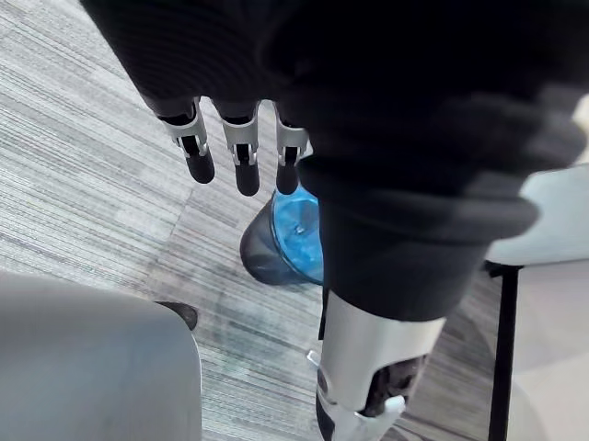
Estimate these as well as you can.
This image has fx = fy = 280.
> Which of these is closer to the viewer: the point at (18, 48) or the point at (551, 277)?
The point at (18, 48).
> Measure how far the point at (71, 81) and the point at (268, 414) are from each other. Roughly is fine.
About 80cm.
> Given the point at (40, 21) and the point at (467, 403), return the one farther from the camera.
The point at (467, 403).
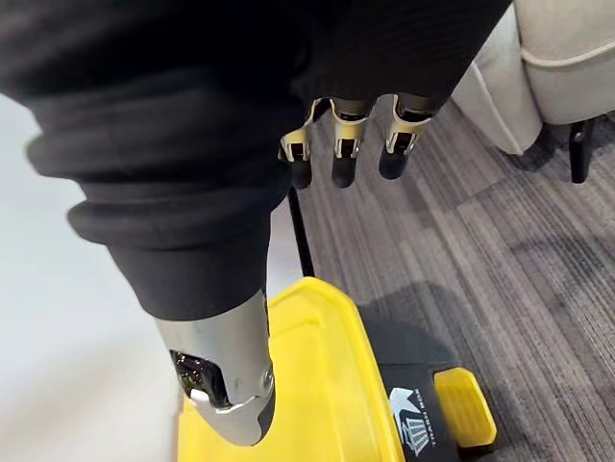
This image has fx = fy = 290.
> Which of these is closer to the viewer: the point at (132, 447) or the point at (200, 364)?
The point at (200, 364).
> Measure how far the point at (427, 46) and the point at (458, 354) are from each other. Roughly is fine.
About 61cm.
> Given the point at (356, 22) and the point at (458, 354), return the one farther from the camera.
The point at (458, 354).
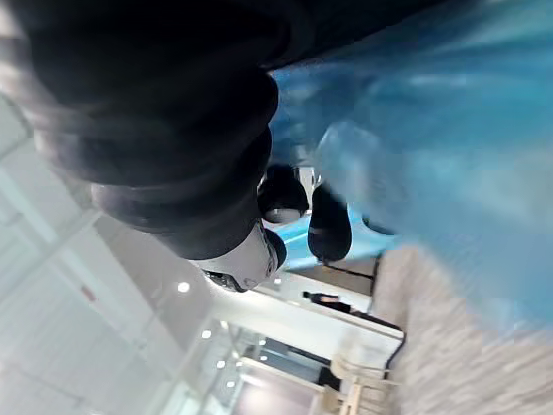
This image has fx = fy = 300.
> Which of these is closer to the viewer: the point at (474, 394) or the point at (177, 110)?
The point at (177, 110).
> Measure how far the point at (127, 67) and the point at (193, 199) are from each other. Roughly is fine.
About 7cm.
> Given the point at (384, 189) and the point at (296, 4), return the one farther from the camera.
The point at (384, 189).
